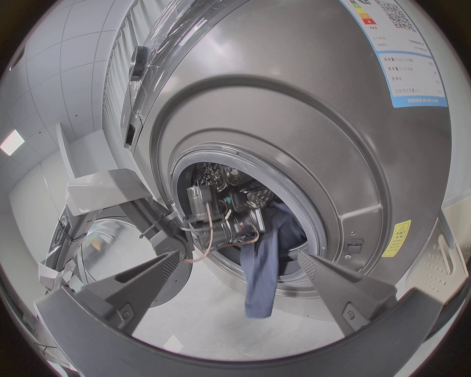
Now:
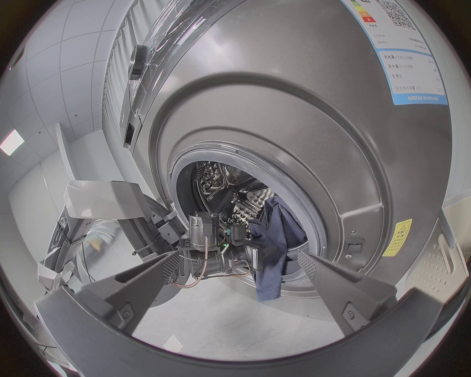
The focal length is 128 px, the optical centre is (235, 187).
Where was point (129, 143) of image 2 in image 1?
[129, 143]
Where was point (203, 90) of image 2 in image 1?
[203, 92]
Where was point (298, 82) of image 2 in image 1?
[298, 84]
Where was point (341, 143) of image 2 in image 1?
[340, 145]
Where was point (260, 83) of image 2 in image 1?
[260, 85]
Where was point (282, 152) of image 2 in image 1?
[282, 153]
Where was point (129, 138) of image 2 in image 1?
[130, 139]
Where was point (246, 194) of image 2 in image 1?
[246, 195]
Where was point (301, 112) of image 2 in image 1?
[301, 114]
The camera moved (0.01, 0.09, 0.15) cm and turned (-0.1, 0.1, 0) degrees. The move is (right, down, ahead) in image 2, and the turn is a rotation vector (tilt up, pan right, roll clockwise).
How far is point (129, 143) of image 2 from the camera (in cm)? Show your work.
In image 1: (129, 143)
Lens distortion: too large to triangulate
Depth by eye ~ 29.4 cm
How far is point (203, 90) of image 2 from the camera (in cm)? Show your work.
In image 1: (203, 92)
Lens distortion: too large to triangulate
Depth by eye ~ 10.9 cm
